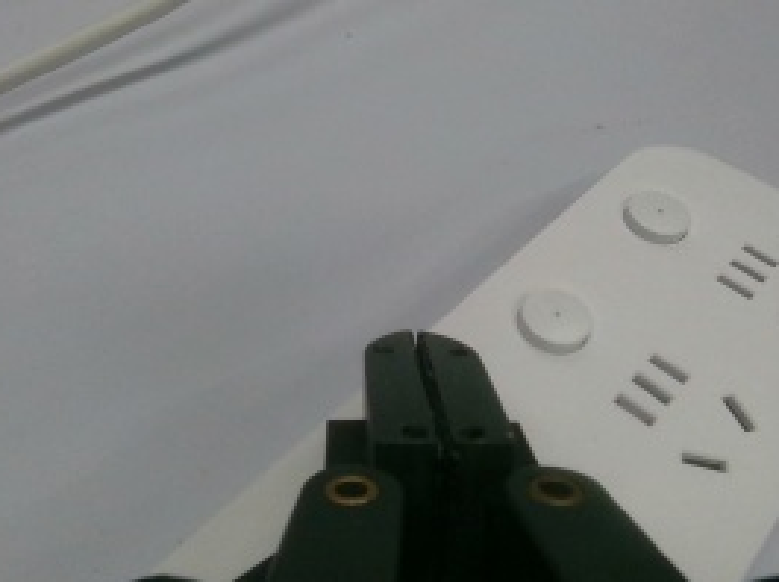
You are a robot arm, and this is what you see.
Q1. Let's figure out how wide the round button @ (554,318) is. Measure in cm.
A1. 1.5 cm

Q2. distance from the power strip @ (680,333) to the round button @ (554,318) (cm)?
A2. 2.6 cm

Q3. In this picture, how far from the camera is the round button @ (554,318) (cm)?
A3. 12.6 cm

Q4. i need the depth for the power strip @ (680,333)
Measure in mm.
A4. 127 mm

